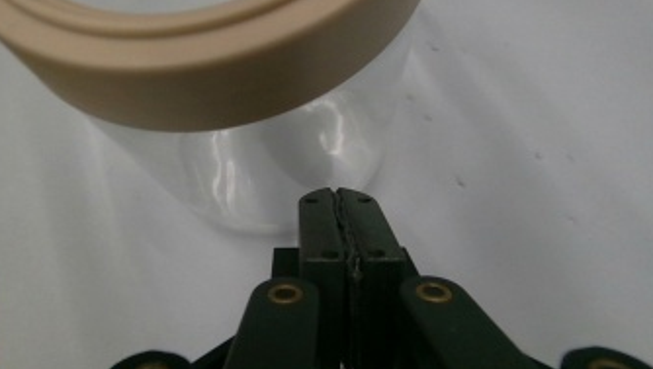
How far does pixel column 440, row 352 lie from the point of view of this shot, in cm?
I'd estimate 6 cm.
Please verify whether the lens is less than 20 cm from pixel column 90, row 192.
Yes
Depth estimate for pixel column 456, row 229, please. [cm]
It's roughly 14 cm from the lens.
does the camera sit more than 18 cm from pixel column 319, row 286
No
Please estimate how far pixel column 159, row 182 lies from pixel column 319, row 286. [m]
roughly 0.09 m
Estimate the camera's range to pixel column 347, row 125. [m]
Its depth is about 0.14 m.
